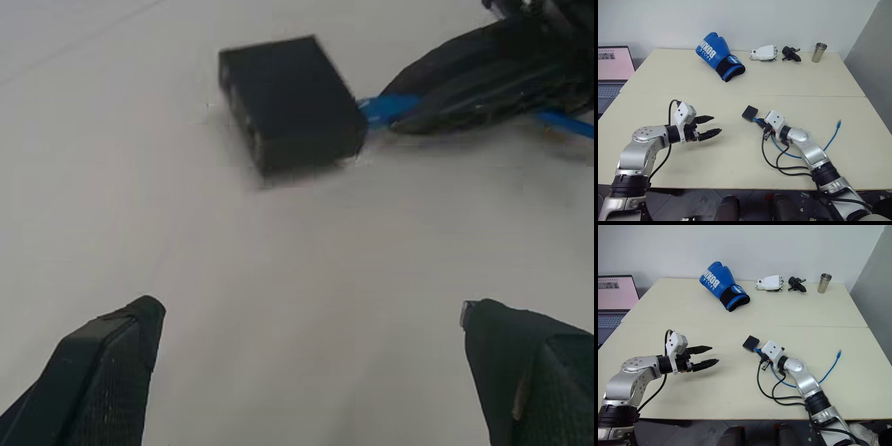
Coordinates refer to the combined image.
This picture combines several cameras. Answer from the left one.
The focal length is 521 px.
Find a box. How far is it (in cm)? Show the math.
Position in the image: (291, 102)
Edges: (237, 125), (341, 79)
Apparent span = √((341 − 237)² + (125 − 79)²) = 114 px
Real span ≈ 4.8 cm
Depth = focal length × real span ÷ apparent span = 521 × 4.8 ÷ 114 = 21.9 cm
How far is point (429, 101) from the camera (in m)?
0.205
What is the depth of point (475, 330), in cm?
9.6
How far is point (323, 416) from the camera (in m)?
0.152
